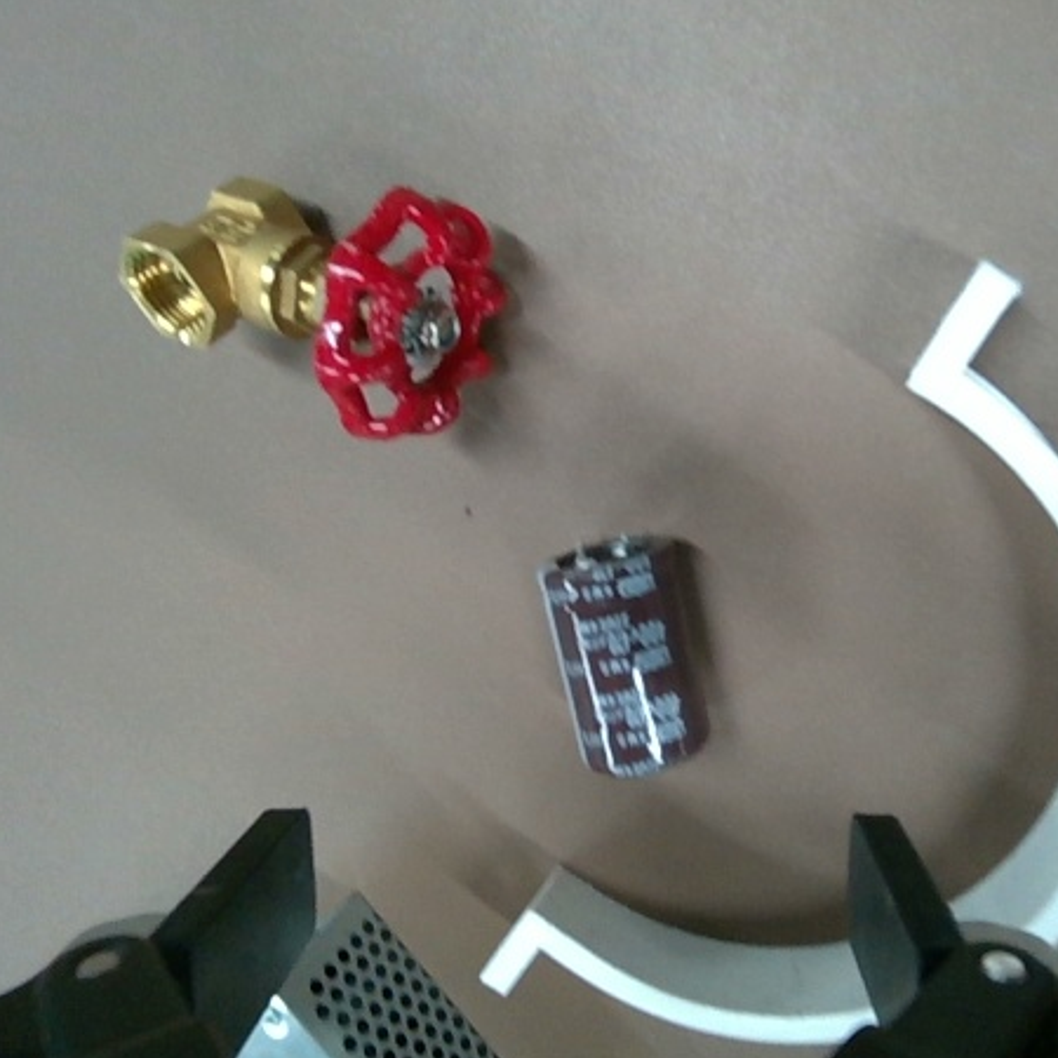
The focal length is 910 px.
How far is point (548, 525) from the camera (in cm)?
21.8
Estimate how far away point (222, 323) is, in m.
0.194
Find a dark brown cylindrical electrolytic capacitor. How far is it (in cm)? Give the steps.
Pixel: (612, 591)
Opposite edges: (563, 672), (684, 643)
Apparent size = sqrt((684 - 563)^2 + (672 - 643)^2) = 124 px
Actual size: about 2.7 cm
Distance = focal length * actual size / apparent size = 910 * 2.7 / 124 = 19.8 cm
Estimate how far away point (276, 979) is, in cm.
13.6
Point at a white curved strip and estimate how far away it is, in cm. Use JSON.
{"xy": [779, 995], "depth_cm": 21.0}
